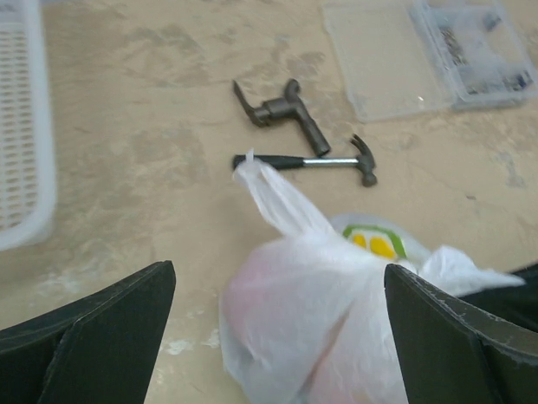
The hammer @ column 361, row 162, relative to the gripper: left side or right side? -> right
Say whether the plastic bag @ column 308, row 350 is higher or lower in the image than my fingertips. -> lower
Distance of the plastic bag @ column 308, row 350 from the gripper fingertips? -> 14.4 cm
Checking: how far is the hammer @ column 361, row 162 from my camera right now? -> 44.1 cm
